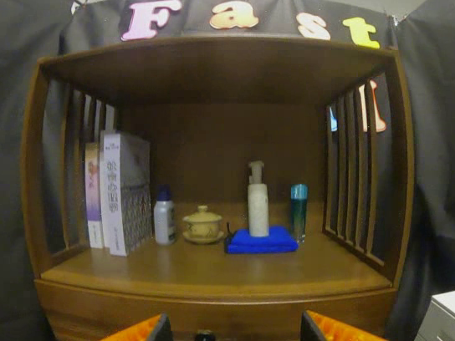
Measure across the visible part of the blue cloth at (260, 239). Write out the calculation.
Actual size ≈ 11.9 cm
Opposite edges: (230, 240), (292, 238)
Size in the image = sqrt((292 - 230)^2 + (240 - 238)^2) = 62 px
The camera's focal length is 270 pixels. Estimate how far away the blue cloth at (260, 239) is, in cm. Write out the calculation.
Distance from the camera = focal length * actual size / size in the image = 270 * 11.9 / 62 = 51.8 cm
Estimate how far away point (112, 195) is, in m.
0.451
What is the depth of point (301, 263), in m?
0.433
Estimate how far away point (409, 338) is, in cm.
87.7
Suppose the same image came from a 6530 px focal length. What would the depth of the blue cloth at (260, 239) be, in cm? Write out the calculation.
Distance from the camera = focal length * actual size / size in the image = 6530 * 11.9 / 62 = 1253.3 cm
